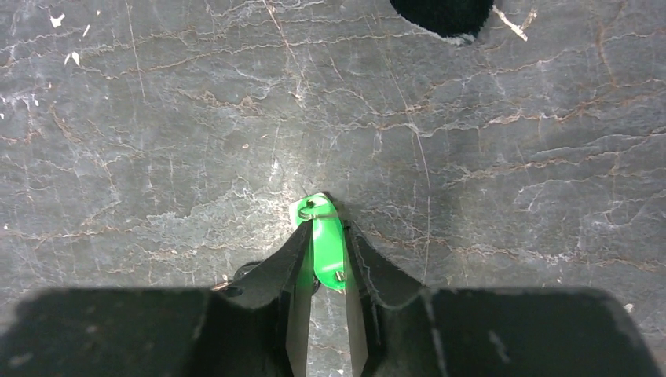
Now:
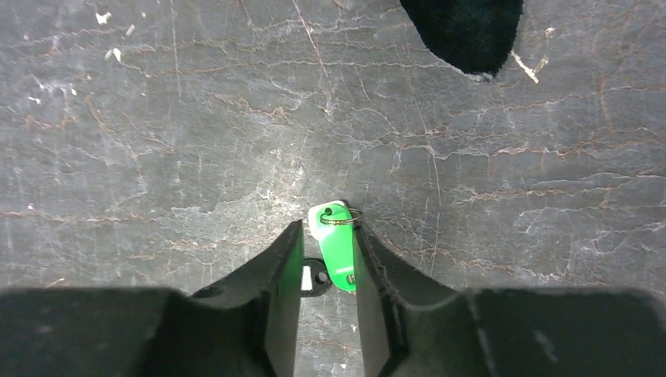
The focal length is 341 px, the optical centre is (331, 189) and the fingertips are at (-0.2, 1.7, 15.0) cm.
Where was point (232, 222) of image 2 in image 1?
[209, 226]
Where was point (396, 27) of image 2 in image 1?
out of view
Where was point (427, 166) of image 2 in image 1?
[411, 145]
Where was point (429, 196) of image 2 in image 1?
[417, 179]
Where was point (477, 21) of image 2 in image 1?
out of view
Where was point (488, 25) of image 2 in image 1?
out of view
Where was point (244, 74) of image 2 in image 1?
[207, 65]
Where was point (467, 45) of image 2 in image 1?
[442, 4]
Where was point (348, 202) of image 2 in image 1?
[329, 193]
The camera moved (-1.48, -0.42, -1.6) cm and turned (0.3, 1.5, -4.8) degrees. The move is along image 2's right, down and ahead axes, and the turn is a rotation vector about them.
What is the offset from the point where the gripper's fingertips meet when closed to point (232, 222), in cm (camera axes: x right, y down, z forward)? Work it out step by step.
Match in image 1: (209, 226)
Lens distortion: small
Corrected for the turn = (209, 226) rotated by (-0.3, -1.5, 4.8) degrees = (196, 217)
Parallax in x = 196 - 232 = -36 px
Pixels from centre = 196 - 331 = -135 px
Depth = (focal length * move right - pixels from centre * move ahead) / parallax = (341 * (-1.48) - (-135) * (-1.6)) / (-36) = (-504.68 - 216) / (-36) = -720.68 / (-36) = 20.0 cm
Right of the camera = (x - centre x) * depth / focal length = (232 - 331) * 20.0 / 341 = -5.8 cm
Down from the camera = (y - centre y) * depth / focal length = (222 - 189) * 20.0 / 341 = 1.9 cm
From the fingertips = (right, down, depth) - fingertips = (-5.8, 1.9, 20.0) - (-0.2, 1.7, 15.0) = (-5.6, 0.2, 5.0) cm
If I closed now, would that point be between the fingertips? no
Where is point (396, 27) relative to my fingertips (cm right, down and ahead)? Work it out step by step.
Match in image 1: out of view, so can't triangulate
Depth by eye ≈ 17.2 cm
Right of the camera = (x - centre x) * depth / focal length = (396 - 331) * 17.2 / 341 = 3.3 cm
Down from the camera = (y - centre y) * depth / focal length = (27 - 189) * 17.2 / 341 = -8.2 cm
From the fingertips = (right, down, depth) - fingertips = (3.3, -8.2, 17.2) - (-0.2, 1.7, 15.0) = (3.5, -9.9, 2.2) cm
If I closed now, would that point be between the fingertips? no
